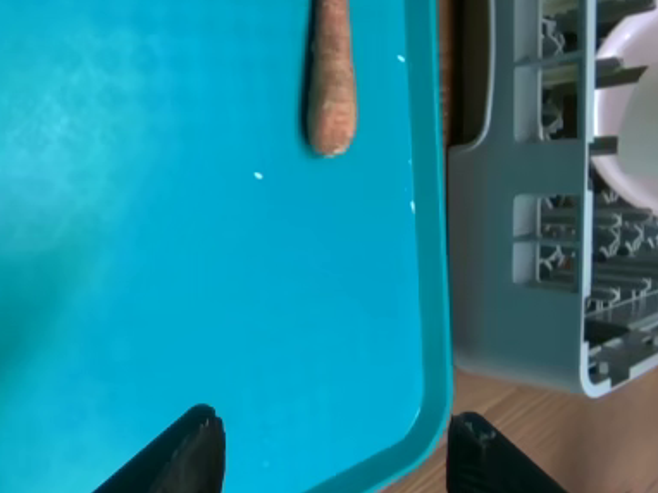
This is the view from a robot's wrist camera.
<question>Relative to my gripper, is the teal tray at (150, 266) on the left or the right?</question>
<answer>left</answer>
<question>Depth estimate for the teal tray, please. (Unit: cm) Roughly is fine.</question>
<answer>27</answer>
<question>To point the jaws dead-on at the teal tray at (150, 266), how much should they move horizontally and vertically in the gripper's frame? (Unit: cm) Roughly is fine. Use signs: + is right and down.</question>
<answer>(-9, 6)</answer>
